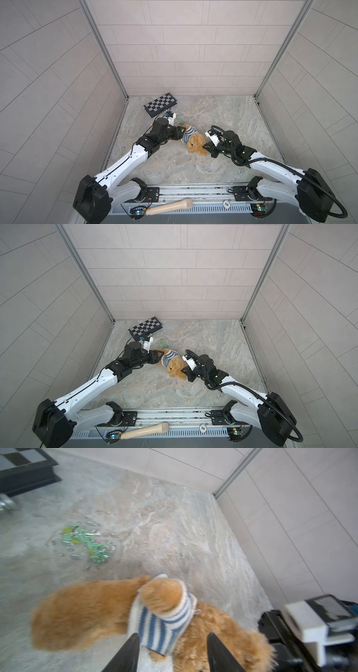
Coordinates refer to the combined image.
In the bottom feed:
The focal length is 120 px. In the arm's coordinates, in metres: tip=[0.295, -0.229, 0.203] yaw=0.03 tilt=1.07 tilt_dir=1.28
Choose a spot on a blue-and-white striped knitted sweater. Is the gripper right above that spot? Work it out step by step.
Blue-and-white striped knitted sweater: pixel (160, 622)
Where the gripper would land: (143, 641)
Offset right in the picture ≈ 0.011 m
Offset up in the picture ≈ 0.018 m
Picture right, in the arm's axes = (cos(yaw), sin(yaw)) = (cos(0.03), sin(0.03)) = (1.000, 0.030)
Picture up, in the arm's axes = (-sin(yaw), cos(yaw)) = (-0.030, 1.000)
Move = offset right · picture right + offset up · picture up = 0.011 · (1.000, 0.030) + 0.018 · (-0.030, 1.000) = (0.010, 0.018) m
Target = tip + move = (0.295, -0.229) + (0.010, 0.018) = (0.305, -0.211) m
Length of the move = √(0.010² + 0.018²) = 0.021 m
Lined up (within 0.02 m)? 0.021 ≥ 0.02, so no
